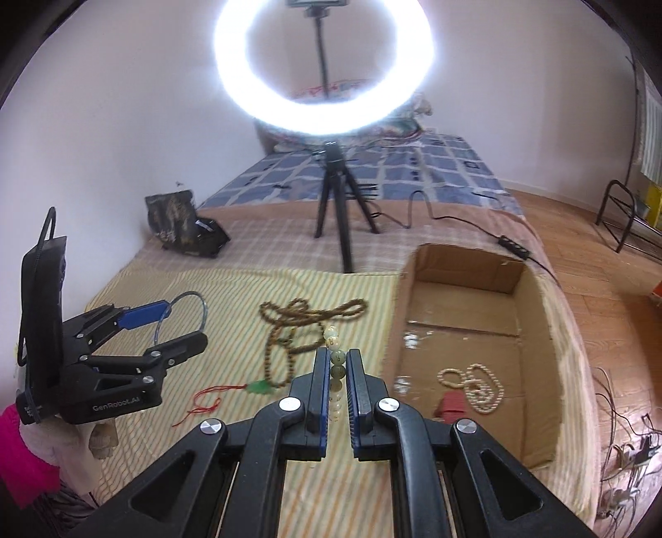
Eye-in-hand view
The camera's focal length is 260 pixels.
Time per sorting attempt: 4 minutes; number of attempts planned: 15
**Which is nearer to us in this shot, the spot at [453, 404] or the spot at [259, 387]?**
The spot at [453, 404]

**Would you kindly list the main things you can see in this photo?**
I can see a bed, a lit lamp on a tripod, an open cardboard box, strings of beads, cables and two black grippers.

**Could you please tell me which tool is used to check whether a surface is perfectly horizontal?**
A spirit level

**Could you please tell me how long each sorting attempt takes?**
4 minutes

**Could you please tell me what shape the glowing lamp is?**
The glowing lamp is shaped like a ring.

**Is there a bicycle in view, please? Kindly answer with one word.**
No

